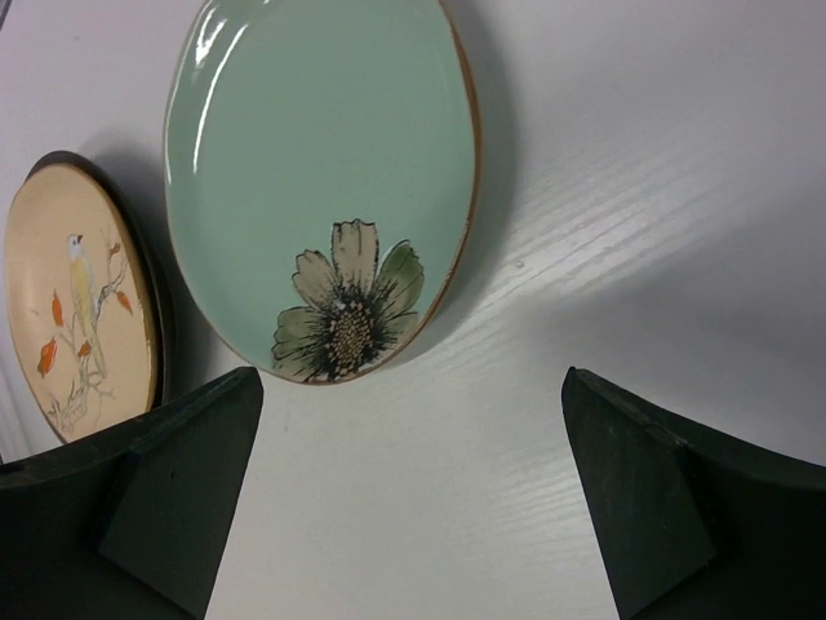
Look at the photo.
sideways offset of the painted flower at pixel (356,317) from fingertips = left: 24 millimeters
